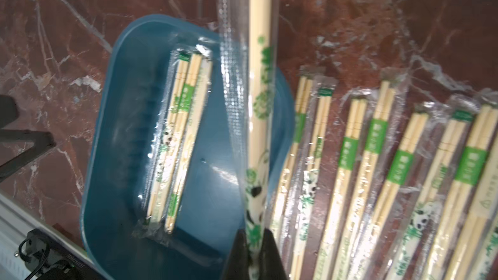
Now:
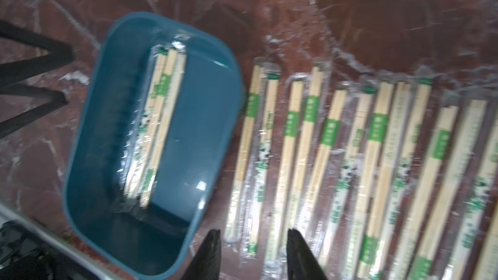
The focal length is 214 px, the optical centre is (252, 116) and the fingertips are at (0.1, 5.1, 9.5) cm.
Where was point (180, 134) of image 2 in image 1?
[206, 154]
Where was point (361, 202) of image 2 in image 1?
[437, 255]
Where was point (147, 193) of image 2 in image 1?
[172, 218]
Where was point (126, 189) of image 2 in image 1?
[149, 212]
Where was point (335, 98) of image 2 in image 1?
[411, 124]
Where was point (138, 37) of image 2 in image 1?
[155, 42]
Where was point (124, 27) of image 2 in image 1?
[136, 33]
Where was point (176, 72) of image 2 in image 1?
[200, 83]
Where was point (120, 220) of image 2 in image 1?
[143, 245]
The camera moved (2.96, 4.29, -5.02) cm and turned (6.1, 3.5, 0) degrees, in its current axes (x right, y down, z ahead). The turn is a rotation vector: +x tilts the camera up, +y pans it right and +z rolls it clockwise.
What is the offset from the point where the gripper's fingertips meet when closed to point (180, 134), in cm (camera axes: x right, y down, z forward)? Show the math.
Match in image 1: (206, 154)
Lens distortion: small
With the camera's turn undone = (206, 154) rotated by (-6.1, -3.5, 0) degrees = (191, 179)
Disparity in y = 179 - 134 = 45 px
Pixels from centre = 179 - 116 = 63 px
Depth = (focal length · move down - pixels from centre · move ahead) / disparity = (214 · 4.29 - 63 · (-5.02)) / 45 = (918.06 - (-316.26)) / 45 = 1234.32 / 45 = 27.4 cm
Right of the camera ≈ -9.2 cm
Down from the camera ≈ 2.1 cm
From the fingertips = (right, down, depth) - fingertips = (-9.2, 2.1, 27.4) - (0.1, 5.1, 9.5) = (-9.3, -3.0, 17.9) cm
Between the fingers? no
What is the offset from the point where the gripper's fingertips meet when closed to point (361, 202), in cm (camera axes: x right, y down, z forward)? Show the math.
Match in image 1: (437, 255)
Lens distortion: small
With the camera's turn undone = (437, 255) rotated by (-6.1, -3.5, 0) degrees = (428, 281)
Disparity in y = 281 - 202 = 79 px
Pixels from centre = 281 - 116 = 165 px
Depth = (focal length · move down - pixels from centre · move ahead) / disparity = (214 · 4.29 - 165 · (-5.02)) / 79 = (918.06 - (-828.3)) / 79 = 1746.36 / 79 = 22.1 cm
Right of the camera ≈ 11.3 cm
Down from the camera ≈ 8.4 cm
From the fingertips = (right, down, depth) - fingertips = (11.3, 8.4, 22.1) - (0.1, 5.1, 9.5) = (11.2, 3.3, 12.6) cm
Between the fingers? no
